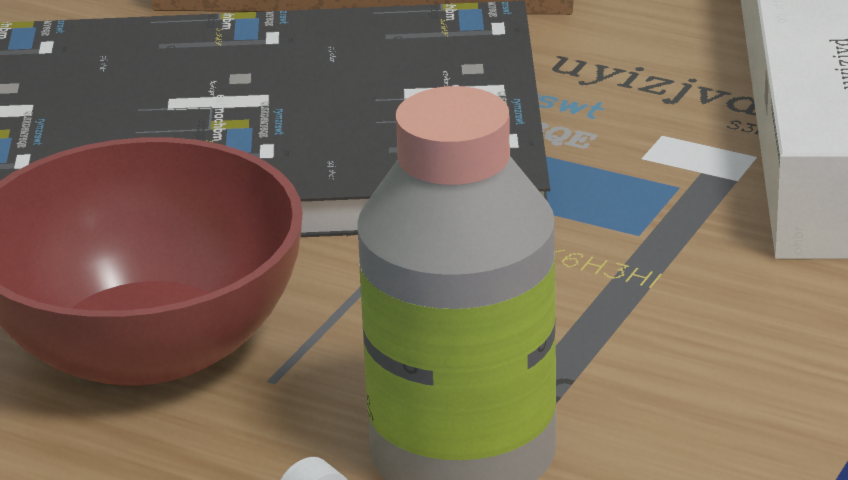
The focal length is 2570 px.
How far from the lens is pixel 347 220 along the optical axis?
0.834m

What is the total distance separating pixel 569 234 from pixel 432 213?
6.42 inches

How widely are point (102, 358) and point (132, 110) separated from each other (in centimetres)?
16.7

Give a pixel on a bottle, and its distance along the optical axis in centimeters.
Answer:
(458, 299), 67.8 centimeters

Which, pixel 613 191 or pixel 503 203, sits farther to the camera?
pixel 613 191

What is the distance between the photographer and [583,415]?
74.7 centimetres

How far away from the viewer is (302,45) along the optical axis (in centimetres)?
91.8

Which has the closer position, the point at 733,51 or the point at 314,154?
the point at 314,154

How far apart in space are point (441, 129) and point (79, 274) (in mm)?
177

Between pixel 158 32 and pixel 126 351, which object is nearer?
pixel 126 351

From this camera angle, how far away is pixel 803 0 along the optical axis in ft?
2.892

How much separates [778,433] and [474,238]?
0.122m

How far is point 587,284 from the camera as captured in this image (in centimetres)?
80.6

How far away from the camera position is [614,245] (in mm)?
825

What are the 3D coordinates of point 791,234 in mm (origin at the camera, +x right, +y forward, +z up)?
(116, 809, 2)

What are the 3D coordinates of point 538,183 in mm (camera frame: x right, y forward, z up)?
(37, 831, 18)

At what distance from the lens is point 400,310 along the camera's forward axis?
2.249 feet

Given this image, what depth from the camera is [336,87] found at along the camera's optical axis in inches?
35.05
